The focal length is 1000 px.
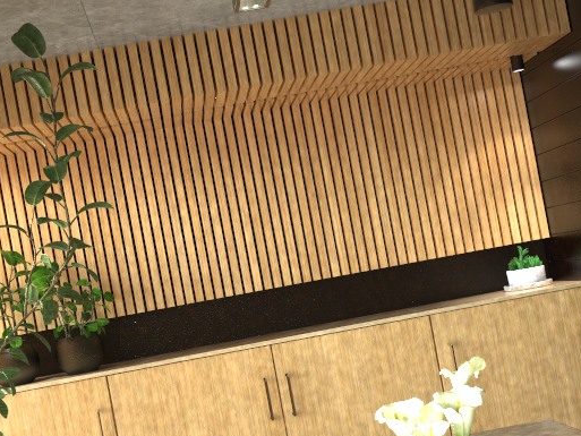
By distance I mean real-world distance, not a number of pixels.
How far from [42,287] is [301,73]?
254 centimetres

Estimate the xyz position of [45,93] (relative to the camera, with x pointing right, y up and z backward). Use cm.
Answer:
(-131, 66, -536)

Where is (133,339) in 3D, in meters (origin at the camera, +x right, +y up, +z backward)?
(-1.29, -0.99, -8.14)

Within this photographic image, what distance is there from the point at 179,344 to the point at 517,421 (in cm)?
273

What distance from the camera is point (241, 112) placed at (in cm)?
836

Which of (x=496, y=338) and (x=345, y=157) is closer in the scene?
(x=496, y=338)

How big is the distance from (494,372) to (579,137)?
72.4 inches

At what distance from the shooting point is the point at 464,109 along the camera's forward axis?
27.4ft

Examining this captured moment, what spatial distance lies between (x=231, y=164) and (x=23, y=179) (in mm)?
1689

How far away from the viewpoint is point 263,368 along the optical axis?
24.4 ft

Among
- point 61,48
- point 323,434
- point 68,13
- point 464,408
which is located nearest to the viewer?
point 464,408

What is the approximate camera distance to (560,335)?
767 centimetres

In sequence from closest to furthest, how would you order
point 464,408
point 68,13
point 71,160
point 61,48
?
point 464,408
point 68,13
point 61,48
point 71,160

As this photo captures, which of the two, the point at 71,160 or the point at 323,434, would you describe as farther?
the point at 71,160

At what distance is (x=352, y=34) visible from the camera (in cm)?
713

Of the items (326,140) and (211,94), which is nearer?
(211,94)

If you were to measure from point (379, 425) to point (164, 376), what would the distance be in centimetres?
165

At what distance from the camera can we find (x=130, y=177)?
803cm

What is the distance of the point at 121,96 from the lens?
273 inches

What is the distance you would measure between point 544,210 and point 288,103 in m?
2.28

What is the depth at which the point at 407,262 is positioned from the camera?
821 cm

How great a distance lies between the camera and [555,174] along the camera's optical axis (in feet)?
26.3

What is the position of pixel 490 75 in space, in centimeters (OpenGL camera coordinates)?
(165, 117, -843)
